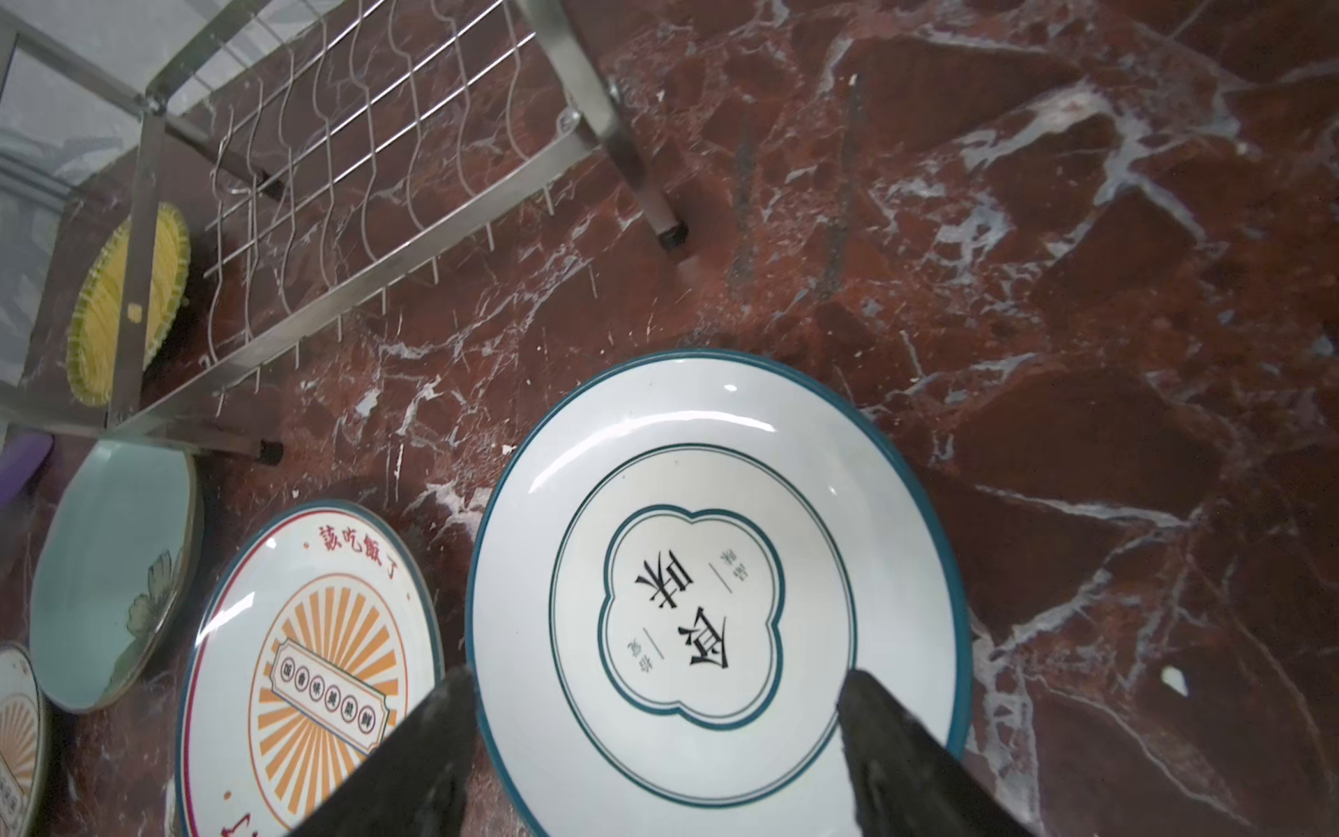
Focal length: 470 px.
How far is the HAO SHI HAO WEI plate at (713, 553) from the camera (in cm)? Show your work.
Real size ≈ 19.9 cm
Edges: (468, 594), (961, 590)
Size in the image = √((961 - 468)² + (594 - 590)²) = 493 px
Depth = focal length · real size / size in the image = 470 · 19.9 / 493 = 19.0 cm
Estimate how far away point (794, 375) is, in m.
0.185
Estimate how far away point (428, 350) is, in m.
0.297
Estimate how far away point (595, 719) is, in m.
0.206
